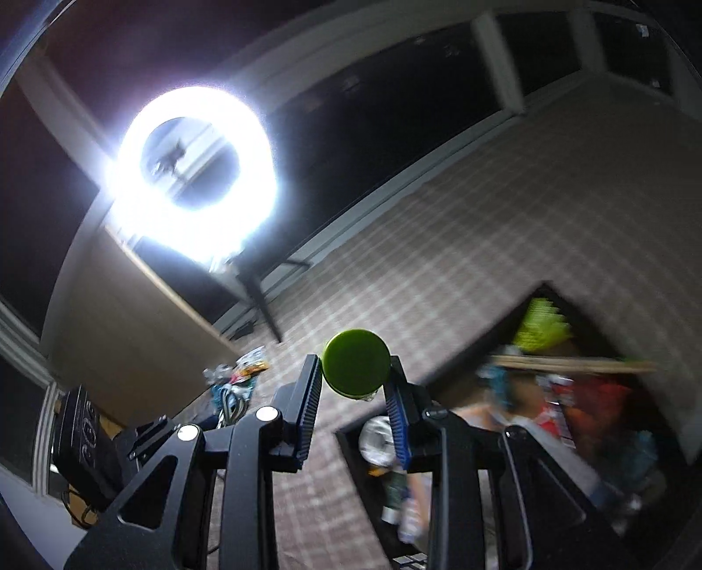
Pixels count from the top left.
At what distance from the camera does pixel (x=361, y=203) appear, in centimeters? 60.8 cm.
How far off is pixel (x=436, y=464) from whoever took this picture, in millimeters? Around 60 mm.
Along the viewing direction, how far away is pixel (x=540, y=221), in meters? Around 0.357 m.
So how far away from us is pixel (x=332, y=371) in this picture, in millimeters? About 101 mm from the camera.
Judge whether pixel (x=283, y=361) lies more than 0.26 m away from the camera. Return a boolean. true
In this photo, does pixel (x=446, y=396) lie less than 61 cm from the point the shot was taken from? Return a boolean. true
